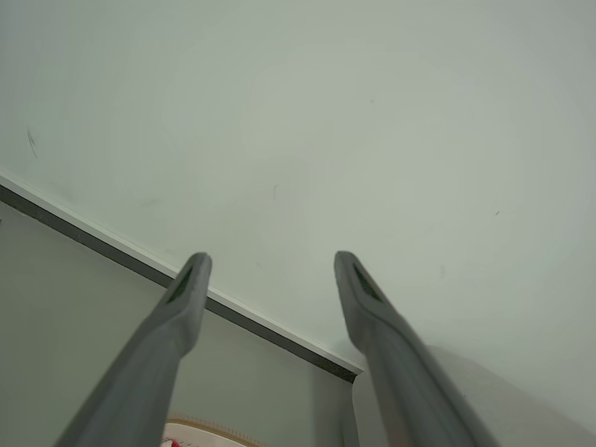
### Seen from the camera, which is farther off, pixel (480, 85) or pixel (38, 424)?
Pixel (480, 85)

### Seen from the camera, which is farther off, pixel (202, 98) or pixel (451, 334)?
Pixel (451, 334)

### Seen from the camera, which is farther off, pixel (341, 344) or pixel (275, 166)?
Pixel (341, 344)

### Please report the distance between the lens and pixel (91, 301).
Approximately 576 millimeters

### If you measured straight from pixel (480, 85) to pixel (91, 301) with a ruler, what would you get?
Approximately 842 millimeters

